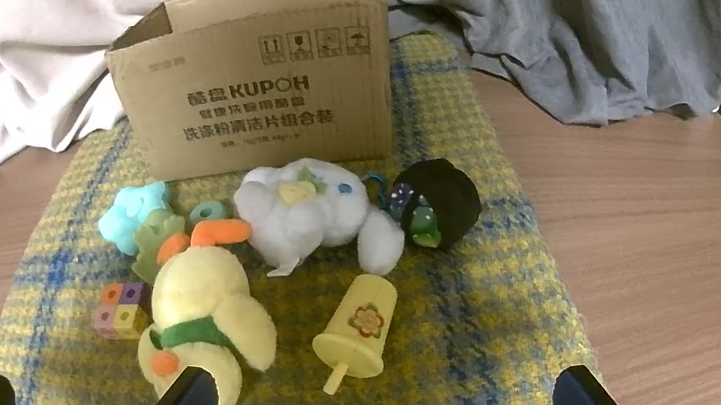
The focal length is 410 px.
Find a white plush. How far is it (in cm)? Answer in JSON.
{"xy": [292, 218], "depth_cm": 24.8}
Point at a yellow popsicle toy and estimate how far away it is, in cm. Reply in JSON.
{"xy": [350, 345], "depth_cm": 21.7}
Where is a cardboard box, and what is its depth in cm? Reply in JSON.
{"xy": [273, 72], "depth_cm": 28.1}
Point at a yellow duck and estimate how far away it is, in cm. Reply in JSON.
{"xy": [207, 316], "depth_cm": 21.3}
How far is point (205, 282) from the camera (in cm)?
21.9
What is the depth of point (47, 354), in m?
0.248
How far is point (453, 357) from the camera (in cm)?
24.5
